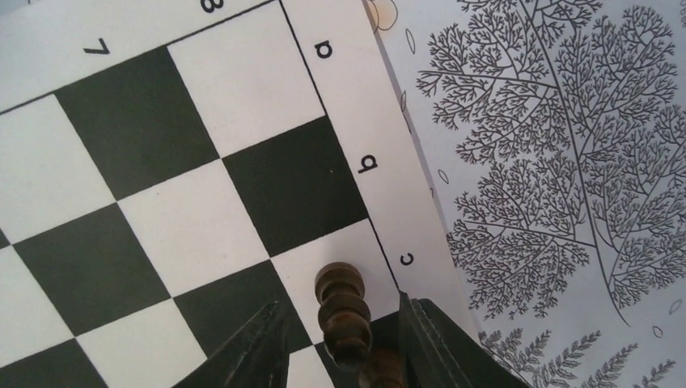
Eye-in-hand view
**Question:** Looking at the white square at (248,82), how wide is it? Report lengths in cm. Roughly is fine. Answer in JSON.
**Answer:** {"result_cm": 4}

**Question:** How far would I have to move to get from the pawn at (344,314) to the white square at (248,82) in a straight line? Report lengths in cm. Roughly is fine. Answer in JSON.
**Answer:** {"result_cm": 7}

